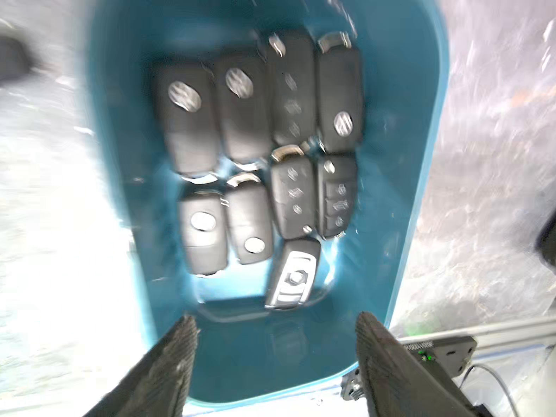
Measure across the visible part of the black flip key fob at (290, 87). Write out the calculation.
Actual size ≈ 2.9 cm
Opposite edges: (270, 88), (315, 86)
Size in the image = √((315 − 270)² + (88 − 86)²) = 45 px
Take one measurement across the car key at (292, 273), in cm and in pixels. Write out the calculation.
Actual size ≈ 3.7 cm
Opposite edges: (273, 269), (314, 279)
Size in the image = √((314 − 273)² + (279 − 269)²) = 42 px
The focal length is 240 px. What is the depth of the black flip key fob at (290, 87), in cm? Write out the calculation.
Depth = focal length × actual size ÷ size in the image = 240 × 2.9 ÷ 45 = 15.5 cm
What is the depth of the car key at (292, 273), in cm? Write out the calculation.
Depth = focal length × actual size ÷ size in the image = 240 × 3.7 ÷ 42 = 21.1 cm
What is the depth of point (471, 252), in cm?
27.7
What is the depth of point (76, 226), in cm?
16.7
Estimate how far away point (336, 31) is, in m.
0.151
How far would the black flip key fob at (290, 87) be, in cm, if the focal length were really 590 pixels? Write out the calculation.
Depth = focal length × actual size ÷ size in the image = 590 × 2.9 ÷ 45 = 38.0 cm
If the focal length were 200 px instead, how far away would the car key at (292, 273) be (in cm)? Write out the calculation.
Depth = focal length × actual size ÷ size in the image = 200 × 3.7 ÷ 42 = 17.6 cm
